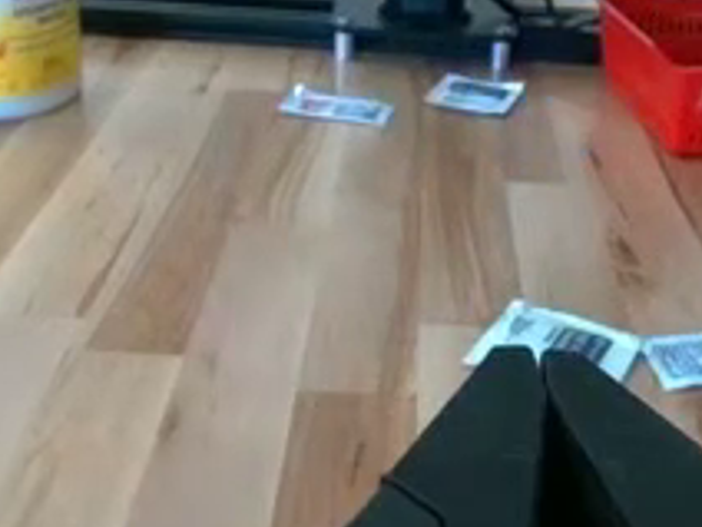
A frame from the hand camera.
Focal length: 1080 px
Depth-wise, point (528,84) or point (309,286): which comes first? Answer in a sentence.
It's point (309,286).
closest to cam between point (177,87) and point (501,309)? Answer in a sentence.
That would be point (501,309).
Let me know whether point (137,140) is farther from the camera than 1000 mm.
no
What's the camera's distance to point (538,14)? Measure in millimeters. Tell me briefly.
746 mm.
